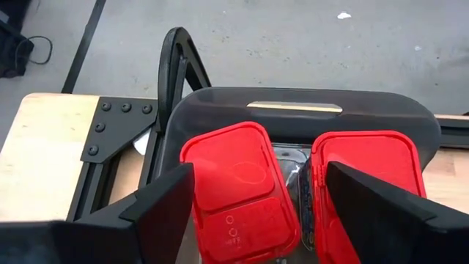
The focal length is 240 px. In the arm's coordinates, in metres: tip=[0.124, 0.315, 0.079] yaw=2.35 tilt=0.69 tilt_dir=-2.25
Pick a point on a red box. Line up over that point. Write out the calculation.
Red box: pixel (243, 210)
Spot straight below the gripper: (258, 175)
Offset right in the picture: about -0.007 m
Offset up in the picture: about -0.016 m
Picture right, in the arm's axes = (cos(yaw), sin(yaw)) = (cos(2.35), sin(2.35)) = (-0.703, 0.711)
Picture up, in the arm's axes = (-sin(yaw), cos(yaw)) = (-0.711, -0.703)
Move = offset right * picture right + offset up * picture up = -0.007 * (-0.703, 0.711) + (-0.016) * (-0.711, -0.703) = (0.016, 0.006) m
Target = tip + move = (0.124, 0.315) + (0.016, 0.006) = (0.140, 0.321) m
Length of the move = sqrt(0.016^2 + 0.006^2) = 0.017 m
Lined up before moving (within 0.02 m)? 0.017 < 0.02, so yes
